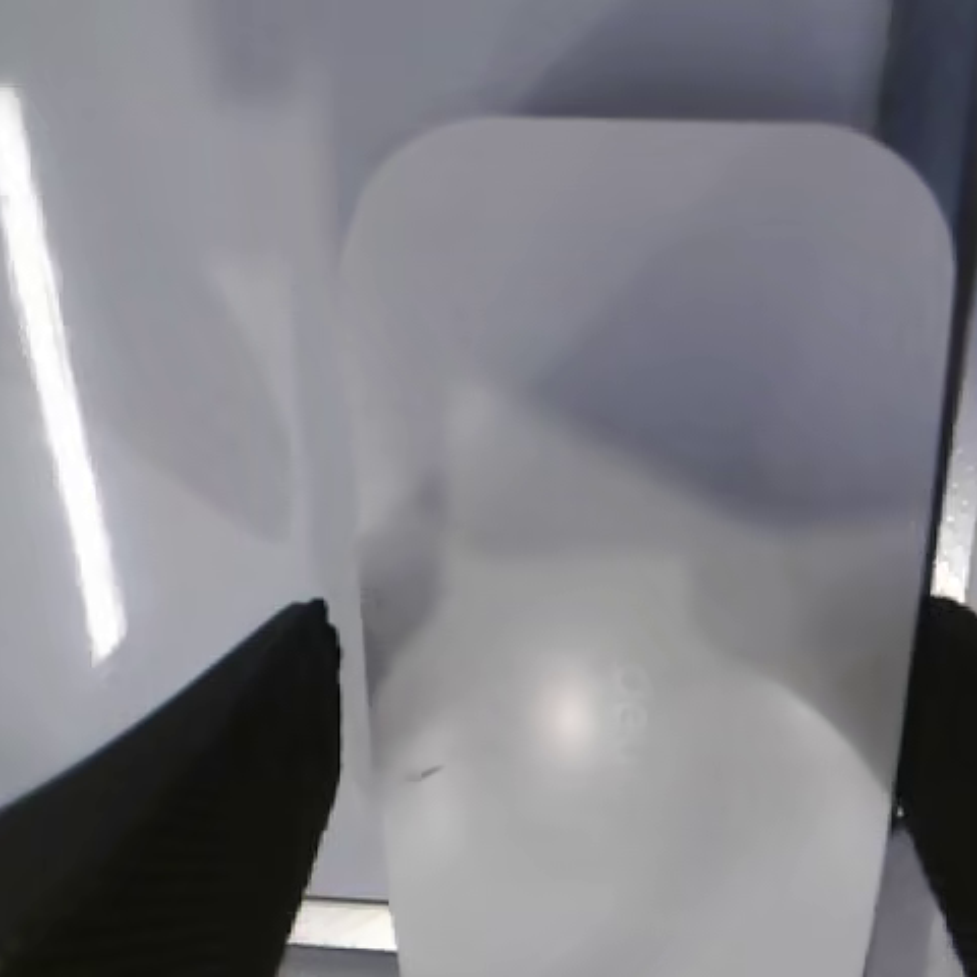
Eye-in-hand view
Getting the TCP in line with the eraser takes 0.1 in right and 1.1 in up.
